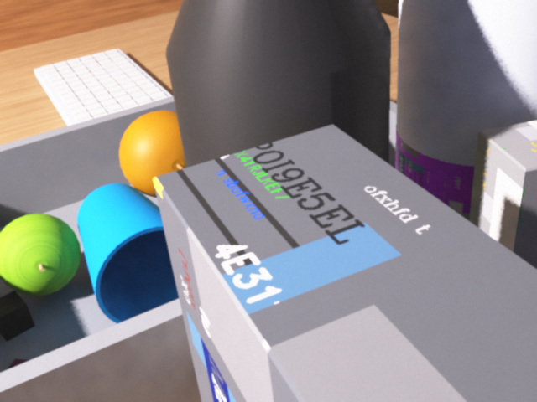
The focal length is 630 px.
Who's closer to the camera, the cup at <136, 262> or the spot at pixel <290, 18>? spot at pixel <290, 18>
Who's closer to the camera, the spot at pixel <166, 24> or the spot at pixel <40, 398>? spot at pixel <40, 398>
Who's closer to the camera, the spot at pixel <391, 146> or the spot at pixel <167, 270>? spot at pixel <167, 270>
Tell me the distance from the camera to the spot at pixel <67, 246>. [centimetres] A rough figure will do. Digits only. 46
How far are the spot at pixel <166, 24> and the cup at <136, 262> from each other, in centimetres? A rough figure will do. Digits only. 70
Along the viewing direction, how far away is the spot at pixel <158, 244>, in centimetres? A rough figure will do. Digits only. 49
